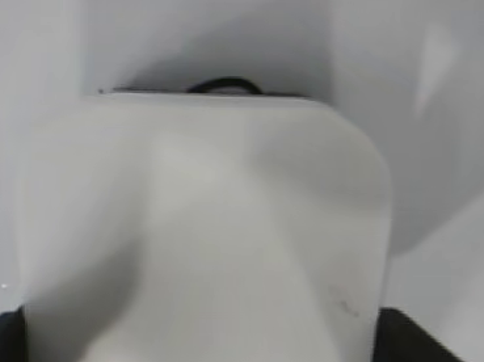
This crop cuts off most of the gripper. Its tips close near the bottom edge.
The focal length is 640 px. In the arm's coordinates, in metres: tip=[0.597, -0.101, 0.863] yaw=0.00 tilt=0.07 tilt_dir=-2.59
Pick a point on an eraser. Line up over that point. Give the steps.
Eraser: at (205, 319)
Going straight down, the gripper lands at: (196, 352)
Gap right in the picture: about 0.002 m
Gap up in the picture: about 0.013 m
Picture right, in the arm's axes = (cos(yaw), sin(yaw)) = (cos(0.00), sin(0.00)) = (1.000, 0.000)
Picture up, in the arm's axes = (-sin(yaw), cos(yaw)) = (0.000, 1.000)
Move = gap right * picture right + gap up * picture up = 0.002 * (1.000, 0.000) + 0.013 * (0.000, 1.000) = (0.002, 0.013) m
Goal = tip + move = (0.597, -0.101) + (0.002, 0.013) = (0.599, -0.088) m
Length of the move = sqrt(0.002^2 + 0.013^2) = 0.013 m
Lined up before the move (within 0.02 m)? 0.013 < 0.02, so yes
